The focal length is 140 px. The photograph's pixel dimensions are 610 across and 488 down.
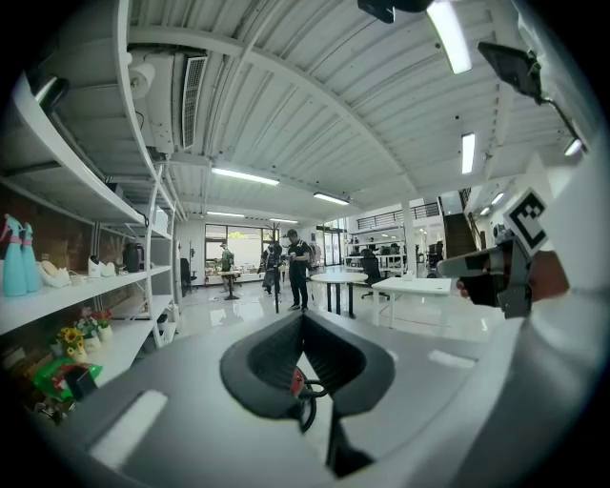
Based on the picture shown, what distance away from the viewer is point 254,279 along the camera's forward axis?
5.54 metres

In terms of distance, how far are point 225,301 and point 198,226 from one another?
2.94 m

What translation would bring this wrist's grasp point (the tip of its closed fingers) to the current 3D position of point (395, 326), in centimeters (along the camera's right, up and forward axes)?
(130.4, -110.5, 160.1)

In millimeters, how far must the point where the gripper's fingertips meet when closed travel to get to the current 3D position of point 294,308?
2970

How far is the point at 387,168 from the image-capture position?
8.215 feet

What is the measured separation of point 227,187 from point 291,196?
1.68m

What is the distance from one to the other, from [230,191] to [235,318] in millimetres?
2932

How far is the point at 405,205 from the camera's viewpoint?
12.215 feet

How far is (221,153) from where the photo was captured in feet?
6.33

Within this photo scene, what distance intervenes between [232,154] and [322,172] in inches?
69.55

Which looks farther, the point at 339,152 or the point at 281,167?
the point at 281,167

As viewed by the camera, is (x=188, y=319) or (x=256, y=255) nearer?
(x=188, y=319)

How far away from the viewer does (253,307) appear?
9.381 ft

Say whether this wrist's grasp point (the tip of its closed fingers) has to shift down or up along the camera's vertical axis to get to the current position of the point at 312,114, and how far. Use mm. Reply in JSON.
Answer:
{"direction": "up", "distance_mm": 1677}

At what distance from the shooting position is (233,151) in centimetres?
192.8

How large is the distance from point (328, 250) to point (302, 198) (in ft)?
8.21

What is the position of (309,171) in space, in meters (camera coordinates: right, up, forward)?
(0.113, 1.512, 2.709)

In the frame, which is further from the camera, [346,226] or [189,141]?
[346,226]

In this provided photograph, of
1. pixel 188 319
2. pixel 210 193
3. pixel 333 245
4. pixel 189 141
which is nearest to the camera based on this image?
pixel 189 141

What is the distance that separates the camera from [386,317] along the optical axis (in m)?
2.02

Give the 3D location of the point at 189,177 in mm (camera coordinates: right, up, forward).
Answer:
(-2408, 1441, 2400)

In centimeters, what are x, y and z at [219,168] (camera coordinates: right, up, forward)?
(-121.0, 112.5, 176.2)

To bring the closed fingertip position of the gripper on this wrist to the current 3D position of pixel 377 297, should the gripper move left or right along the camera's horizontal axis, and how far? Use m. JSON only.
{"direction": "right", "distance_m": 0.811}

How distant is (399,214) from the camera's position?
220.47 inches

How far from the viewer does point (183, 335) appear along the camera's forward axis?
4.751 ft

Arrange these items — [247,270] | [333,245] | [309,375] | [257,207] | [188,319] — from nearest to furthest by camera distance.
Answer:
[309,375], [188,319], [257,207], [247,270], [333,245]

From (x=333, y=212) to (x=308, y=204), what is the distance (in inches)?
45.97
